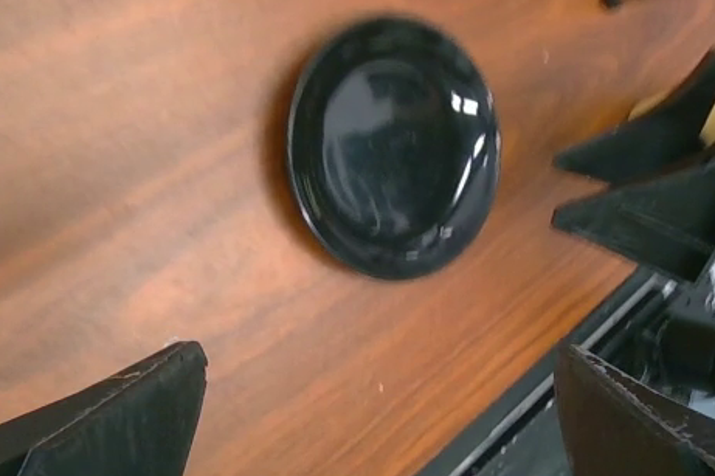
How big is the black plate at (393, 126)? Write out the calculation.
True size ≈ 14.4 cm
Edges: (393, 17), (393, 278)
Size in pixels = 278 − 17 = 261 px
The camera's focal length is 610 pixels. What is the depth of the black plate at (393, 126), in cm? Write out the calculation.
Distance from the camera = focal length × true size ÷ size in pixels = 610 × 14.4 ÷ 261 = 33.7 cm
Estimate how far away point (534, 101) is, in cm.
43.2
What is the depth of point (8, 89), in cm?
24.1
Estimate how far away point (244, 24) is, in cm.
29.7
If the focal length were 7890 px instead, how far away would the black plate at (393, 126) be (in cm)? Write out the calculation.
Distance from the camera = focal length × true size ÷ size in pixels = 7890 × 14.4 ÷ 261 = 435.3 cm
